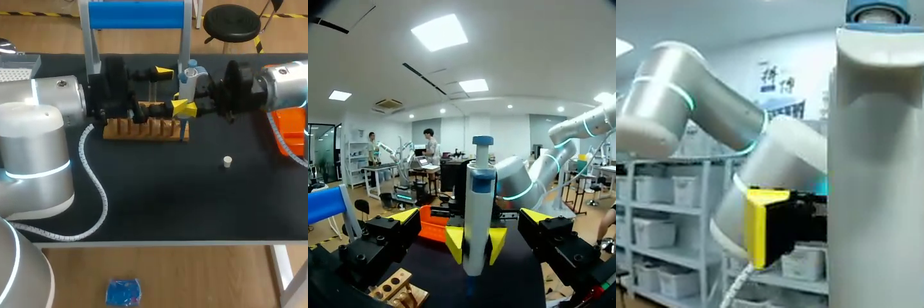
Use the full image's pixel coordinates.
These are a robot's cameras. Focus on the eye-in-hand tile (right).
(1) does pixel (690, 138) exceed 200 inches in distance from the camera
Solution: no
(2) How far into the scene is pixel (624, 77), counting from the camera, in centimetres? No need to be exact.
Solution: around 464 centimetres
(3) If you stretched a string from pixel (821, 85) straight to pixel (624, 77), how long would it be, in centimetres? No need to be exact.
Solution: around 335 centimetres
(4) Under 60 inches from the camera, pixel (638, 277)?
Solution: no
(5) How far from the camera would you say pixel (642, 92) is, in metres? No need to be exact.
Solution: around 0.50 metres
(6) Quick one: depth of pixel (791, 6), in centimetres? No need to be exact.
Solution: around 265 centimetres
